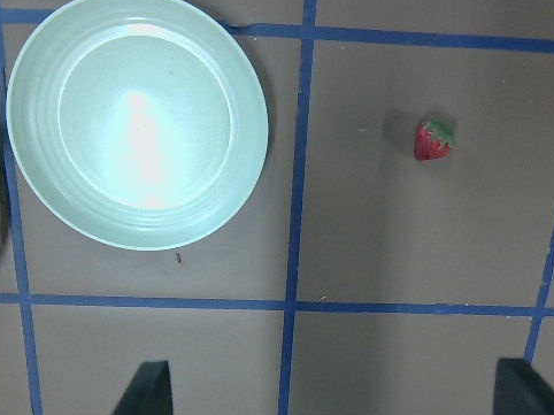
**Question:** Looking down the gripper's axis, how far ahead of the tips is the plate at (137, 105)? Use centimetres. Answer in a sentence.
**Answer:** Moving straight along its axis, the tool tip reaches the level of the plate at (137, 105) after 28.4 centimetres.

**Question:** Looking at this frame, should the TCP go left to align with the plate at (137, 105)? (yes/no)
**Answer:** yes

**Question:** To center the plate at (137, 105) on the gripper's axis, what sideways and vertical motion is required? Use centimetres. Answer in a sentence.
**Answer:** Aligning the claw with the plate at (137, 105) in the end effector's frame takes 14.0 centimetres left and 8.8 centimetres up.

